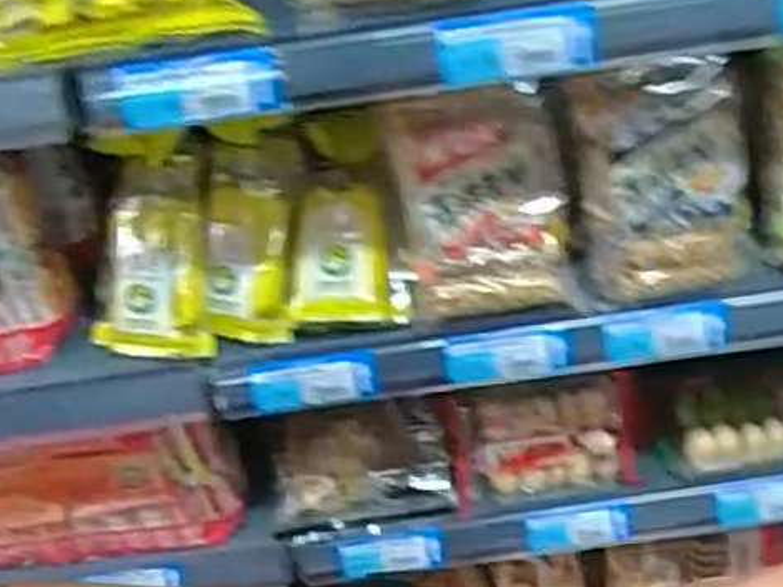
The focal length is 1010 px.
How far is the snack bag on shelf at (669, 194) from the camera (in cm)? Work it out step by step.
Opposite edges: (647, 61), (677, 294)
Actual size ≈ 17.7 cm
Size in pixels = √((677 - 647)² + (294 - 61)²) = 235 px
Depth = focal length × actual size / size in pixels = 1010 × 17.7 / 235 = 76.1 cm
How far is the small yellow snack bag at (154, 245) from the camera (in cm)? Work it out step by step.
Opposite edges: (160, 133), (158, 359)
Actual size ≈ 18.8 cm
Size in pixels = √((160 - 158)² + (359 - 133)²) = 226 px
Depth = focal length × actual size / size in pixels = 1010 × 18.8 / 226 = 84.0 cm
